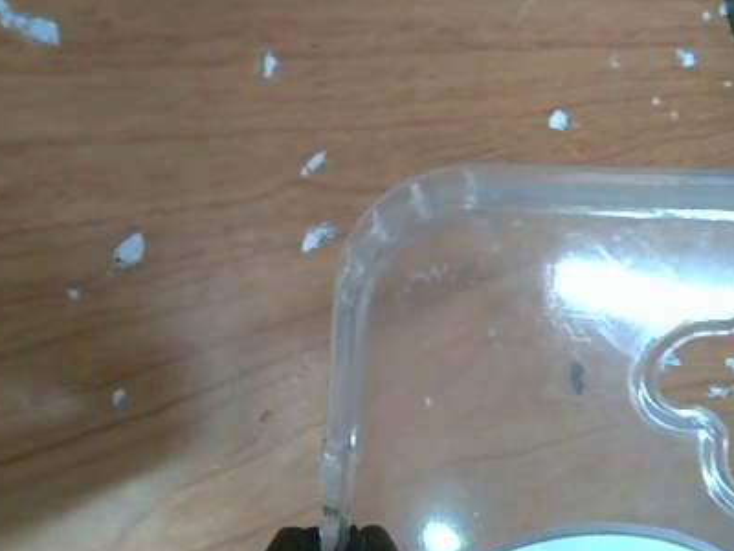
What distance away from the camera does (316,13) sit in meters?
0.106

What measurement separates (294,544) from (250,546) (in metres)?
0.040

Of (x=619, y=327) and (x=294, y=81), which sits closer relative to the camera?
(x=294, y=81)

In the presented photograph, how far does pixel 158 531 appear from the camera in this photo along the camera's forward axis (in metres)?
0.109

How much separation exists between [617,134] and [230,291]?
90mm

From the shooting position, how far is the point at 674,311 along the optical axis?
18.3cm

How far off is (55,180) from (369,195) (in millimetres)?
49

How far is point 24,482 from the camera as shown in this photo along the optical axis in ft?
0.311

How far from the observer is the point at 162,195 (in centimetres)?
9.8

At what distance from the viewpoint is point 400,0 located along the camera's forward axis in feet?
0.375

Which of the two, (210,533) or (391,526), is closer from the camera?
(210,533)

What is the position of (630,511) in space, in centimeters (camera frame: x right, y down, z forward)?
(7.1, 6.4, 19.5)

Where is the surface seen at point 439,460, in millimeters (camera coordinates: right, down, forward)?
(14, 37, 143)

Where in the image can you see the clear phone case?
(621, 472)

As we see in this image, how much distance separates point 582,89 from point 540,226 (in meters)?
0.027

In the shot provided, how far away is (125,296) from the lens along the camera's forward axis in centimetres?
9.8

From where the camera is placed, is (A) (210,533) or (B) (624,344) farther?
(B) (624,344)

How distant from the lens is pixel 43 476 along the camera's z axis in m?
0.096
